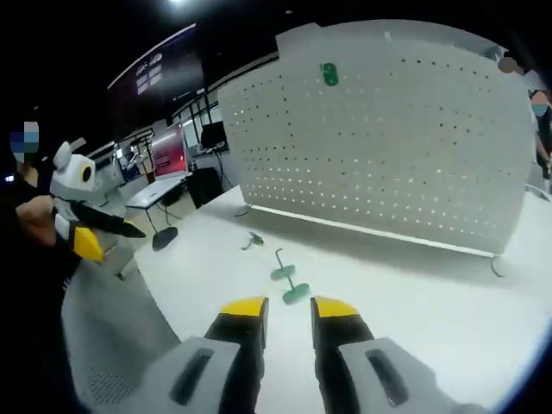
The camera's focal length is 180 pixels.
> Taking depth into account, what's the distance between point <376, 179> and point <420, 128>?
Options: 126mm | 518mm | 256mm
126mm
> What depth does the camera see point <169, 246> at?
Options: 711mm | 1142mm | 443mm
443mm
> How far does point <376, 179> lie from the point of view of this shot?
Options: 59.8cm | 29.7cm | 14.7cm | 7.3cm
29.7cm
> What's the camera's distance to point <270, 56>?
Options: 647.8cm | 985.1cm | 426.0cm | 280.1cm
280.1cm
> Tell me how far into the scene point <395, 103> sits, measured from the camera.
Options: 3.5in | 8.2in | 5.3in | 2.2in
8.2in
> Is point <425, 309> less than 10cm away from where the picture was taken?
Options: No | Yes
No
